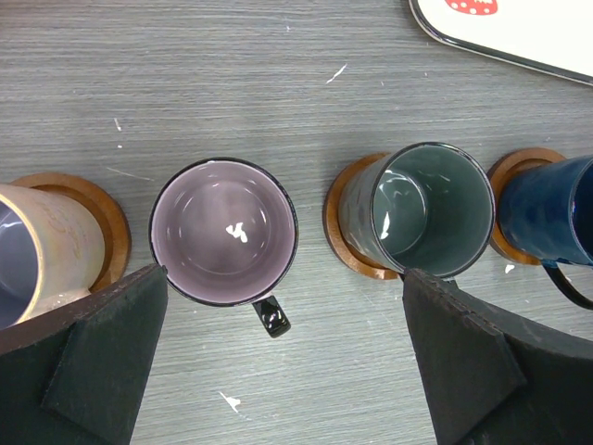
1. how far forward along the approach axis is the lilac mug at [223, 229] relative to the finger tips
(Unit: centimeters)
12.2 cm
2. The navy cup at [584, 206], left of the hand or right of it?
right
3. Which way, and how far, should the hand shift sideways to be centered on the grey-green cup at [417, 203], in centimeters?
right by 11.2 cm
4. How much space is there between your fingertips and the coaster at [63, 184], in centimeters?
23.1 cm
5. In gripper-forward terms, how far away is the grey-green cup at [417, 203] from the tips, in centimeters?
15.4 cm
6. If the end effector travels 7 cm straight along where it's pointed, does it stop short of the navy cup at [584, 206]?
yes
